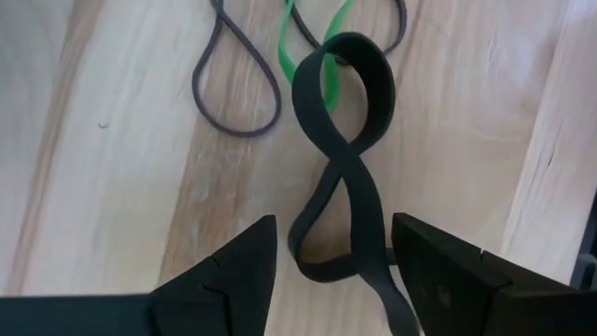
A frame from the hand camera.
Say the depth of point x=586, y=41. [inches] 5.3 inches.
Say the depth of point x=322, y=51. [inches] 3.8 inches.
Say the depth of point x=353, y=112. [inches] 4.8 inches.
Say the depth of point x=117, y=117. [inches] 4.3 inches.
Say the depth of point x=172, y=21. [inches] 4.3 inches.
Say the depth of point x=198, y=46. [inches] 4.4 inches.
